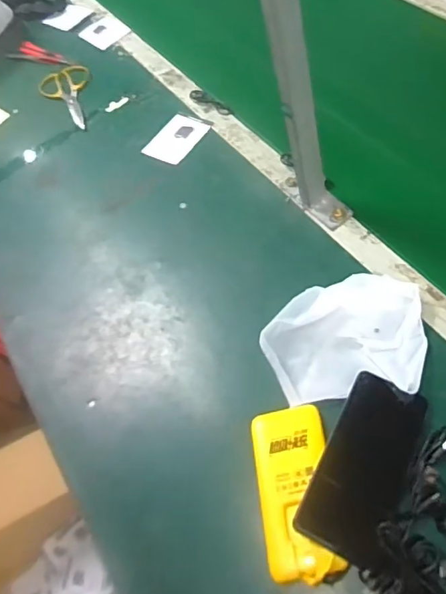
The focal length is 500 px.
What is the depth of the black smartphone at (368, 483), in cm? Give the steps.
Edge pixels: (401, 390), (331, 552)
True size across the view ≈ 16.6 cm
Apparent size = √((401 − 331)² + (552 − 390)²) = 176 px
Depth = focal length × true size ÷ apparent size = 500 × 16.6 ÷ 176 = 47.2 cm
